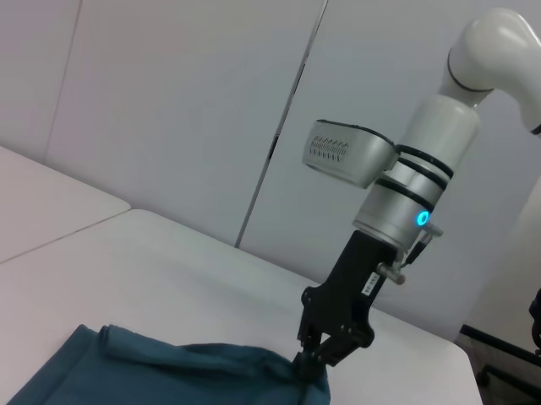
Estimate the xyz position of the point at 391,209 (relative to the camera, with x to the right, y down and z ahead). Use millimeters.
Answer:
(111, 3, 451)

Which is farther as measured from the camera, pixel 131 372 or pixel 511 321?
pixel 511 321

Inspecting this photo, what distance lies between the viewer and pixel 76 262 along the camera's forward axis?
64.2 cm

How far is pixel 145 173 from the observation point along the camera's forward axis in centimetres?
89.1

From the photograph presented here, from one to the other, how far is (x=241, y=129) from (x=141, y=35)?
0.22m

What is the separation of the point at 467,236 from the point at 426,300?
0.12 metres

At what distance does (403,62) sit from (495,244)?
0.31 m

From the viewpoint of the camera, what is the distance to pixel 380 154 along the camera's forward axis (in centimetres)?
44.9

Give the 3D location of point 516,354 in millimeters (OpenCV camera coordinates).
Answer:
(1212, 721, 2510)

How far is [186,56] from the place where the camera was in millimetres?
833

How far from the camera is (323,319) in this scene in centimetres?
48.3

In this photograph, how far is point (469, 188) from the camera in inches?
30.57

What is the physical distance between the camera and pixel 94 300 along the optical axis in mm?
577

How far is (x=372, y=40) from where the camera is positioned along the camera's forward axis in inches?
30.07

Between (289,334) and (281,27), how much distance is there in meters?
0.46

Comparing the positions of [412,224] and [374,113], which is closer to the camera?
[412,224]

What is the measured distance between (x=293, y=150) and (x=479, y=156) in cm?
27.7

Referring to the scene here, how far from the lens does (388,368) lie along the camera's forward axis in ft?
2.18

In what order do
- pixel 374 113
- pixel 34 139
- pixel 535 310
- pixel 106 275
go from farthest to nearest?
pixel 535 310
pixel 34 139
pixel 374 113
pixel 106 275

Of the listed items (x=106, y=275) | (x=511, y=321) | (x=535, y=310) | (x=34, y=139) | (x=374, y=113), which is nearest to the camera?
(x=106, y=275)

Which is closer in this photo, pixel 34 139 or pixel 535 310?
pixel 34 139

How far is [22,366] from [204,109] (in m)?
0.51

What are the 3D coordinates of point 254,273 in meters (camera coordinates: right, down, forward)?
(-0.017, 0.106, 0.798)
